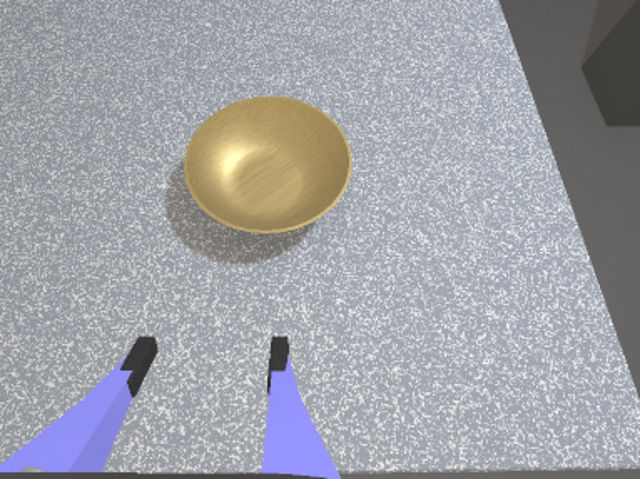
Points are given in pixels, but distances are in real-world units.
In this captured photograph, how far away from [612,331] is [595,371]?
43mm

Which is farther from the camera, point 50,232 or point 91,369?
point 50,232

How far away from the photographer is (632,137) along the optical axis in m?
1.51

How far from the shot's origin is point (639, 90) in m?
1.41

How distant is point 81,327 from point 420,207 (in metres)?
0.35

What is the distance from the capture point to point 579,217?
1.33 metres

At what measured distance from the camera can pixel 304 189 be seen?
378 mm

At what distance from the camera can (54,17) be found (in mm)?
481

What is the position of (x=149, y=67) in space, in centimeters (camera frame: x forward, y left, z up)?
(45.0, 21.6, 21.4)

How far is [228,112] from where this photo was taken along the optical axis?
0.37 meters

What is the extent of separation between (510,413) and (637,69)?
1.66 metres

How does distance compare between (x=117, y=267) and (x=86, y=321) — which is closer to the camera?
(x=86, y=321)

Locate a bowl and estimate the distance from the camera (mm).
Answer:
(268, 164), 390 mm

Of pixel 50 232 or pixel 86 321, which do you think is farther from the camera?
pixel 50 232

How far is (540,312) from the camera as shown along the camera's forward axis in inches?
13.35

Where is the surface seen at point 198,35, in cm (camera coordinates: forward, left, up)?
(48.0, 16.3, 26.6)

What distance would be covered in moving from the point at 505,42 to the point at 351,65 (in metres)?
0.21

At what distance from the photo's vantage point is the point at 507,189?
15.72 inches
